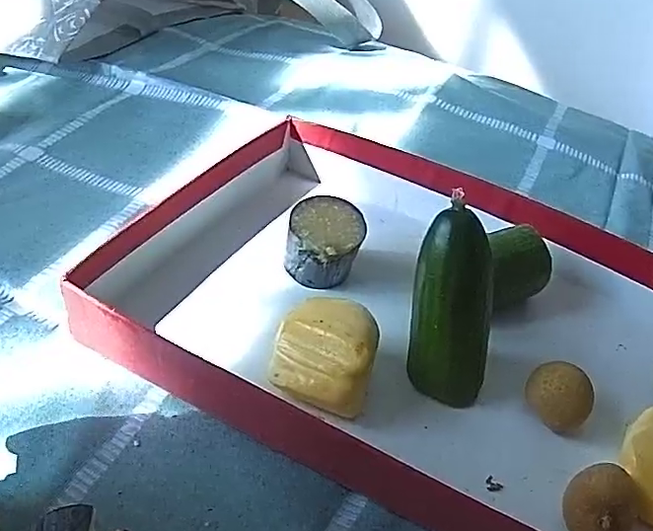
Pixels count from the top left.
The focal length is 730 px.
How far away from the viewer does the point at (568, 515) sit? approximately 24.9 centimeters
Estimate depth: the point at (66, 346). approximately 30.4 centimeters
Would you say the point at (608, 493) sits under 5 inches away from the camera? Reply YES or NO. NO
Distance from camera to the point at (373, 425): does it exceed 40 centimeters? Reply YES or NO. NO
